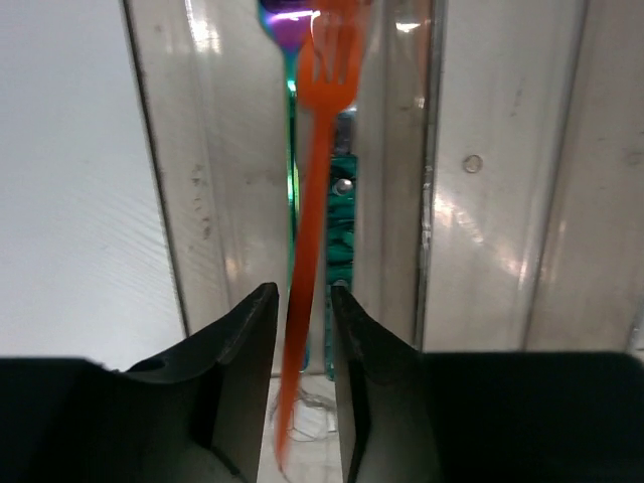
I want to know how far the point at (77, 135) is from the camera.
16.1 cm
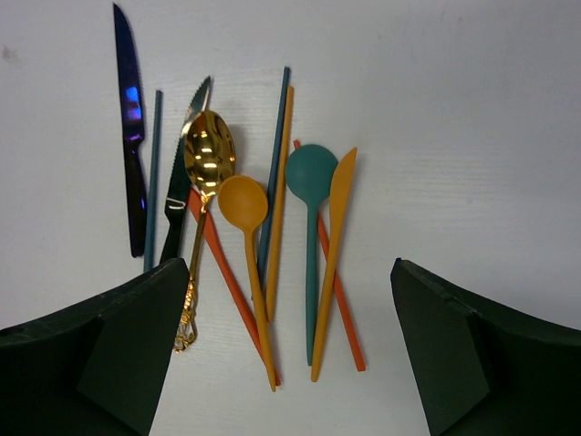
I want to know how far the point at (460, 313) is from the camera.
8.7 cm
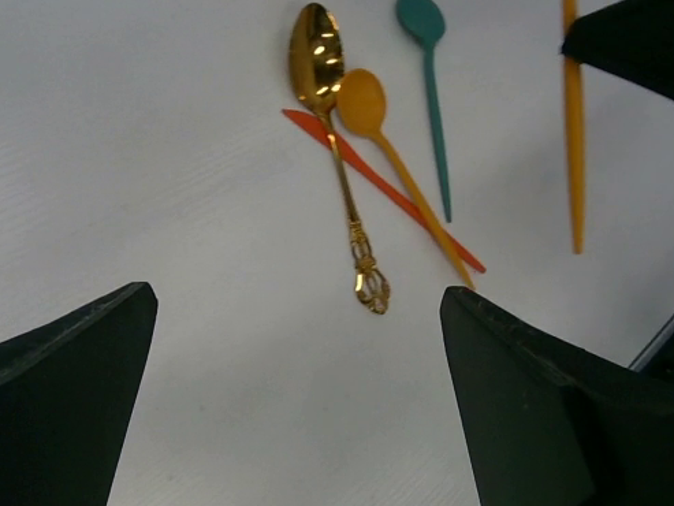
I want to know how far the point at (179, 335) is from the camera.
29.9 cm
